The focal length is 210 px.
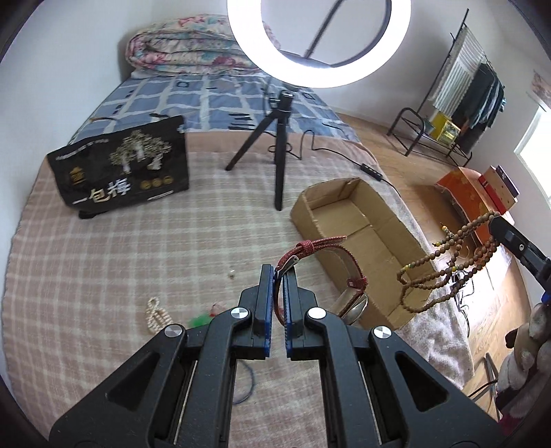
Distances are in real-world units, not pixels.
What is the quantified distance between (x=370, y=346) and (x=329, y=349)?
1.7 centimetres

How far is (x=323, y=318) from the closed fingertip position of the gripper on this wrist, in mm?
59

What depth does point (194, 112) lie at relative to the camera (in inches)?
22.03

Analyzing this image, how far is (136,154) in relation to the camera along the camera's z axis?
9.94 inches

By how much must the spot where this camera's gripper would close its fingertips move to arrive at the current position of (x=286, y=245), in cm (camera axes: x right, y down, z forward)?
(1.7, 0.9, 20.8)

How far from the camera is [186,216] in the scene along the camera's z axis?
1.064 feet

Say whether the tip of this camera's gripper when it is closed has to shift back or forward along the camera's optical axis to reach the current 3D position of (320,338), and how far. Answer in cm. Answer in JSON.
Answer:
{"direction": "back", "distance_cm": 6.2}

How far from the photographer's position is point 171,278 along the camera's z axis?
0.848ft

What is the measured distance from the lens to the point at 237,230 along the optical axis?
333mm

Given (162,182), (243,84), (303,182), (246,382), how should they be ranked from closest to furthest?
(246,382) → (162,182) → (303,182) → (243,84)

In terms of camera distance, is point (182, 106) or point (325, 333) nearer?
point (325, 333)

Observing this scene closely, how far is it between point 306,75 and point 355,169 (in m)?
0.347

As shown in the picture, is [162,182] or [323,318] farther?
[162,182]

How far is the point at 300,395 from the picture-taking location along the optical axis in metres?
0.200

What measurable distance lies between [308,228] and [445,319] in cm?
37.7

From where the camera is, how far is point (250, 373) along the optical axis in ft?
0.687

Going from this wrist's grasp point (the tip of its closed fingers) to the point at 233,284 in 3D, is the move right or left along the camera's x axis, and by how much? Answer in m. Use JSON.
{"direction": "left", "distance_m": 0.058}

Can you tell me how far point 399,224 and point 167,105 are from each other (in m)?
0.725

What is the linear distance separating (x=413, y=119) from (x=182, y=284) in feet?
7.508

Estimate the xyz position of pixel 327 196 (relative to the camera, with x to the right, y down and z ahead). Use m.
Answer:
(0.098, -0.039, 0.396)

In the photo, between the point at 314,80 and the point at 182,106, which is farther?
the point at 182,106

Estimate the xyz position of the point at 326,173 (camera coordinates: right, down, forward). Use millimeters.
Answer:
(121, -105, 487)

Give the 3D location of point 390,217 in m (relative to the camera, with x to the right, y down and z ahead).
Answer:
(0.222, -0.001, 0.369)

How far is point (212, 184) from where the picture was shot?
14.98 inches

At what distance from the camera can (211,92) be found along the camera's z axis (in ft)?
2.244

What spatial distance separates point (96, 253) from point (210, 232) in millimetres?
197

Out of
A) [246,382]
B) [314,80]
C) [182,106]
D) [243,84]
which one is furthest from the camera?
[243,84]
